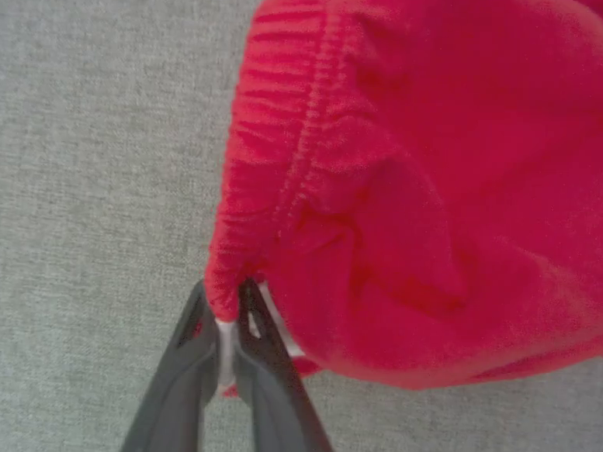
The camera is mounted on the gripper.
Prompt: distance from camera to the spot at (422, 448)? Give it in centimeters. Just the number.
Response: 13.7

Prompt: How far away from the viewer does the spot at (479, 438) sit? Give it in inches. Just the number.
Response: 5.5

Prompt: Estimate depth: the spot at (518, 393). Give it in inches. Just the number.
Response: 5.5

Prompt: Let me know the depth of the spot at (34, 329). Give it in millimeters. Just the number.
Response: 113

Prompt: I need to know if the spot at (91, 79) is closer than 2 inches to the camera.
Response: No.

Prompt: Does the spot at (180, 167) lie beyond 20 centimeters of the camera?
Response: No.

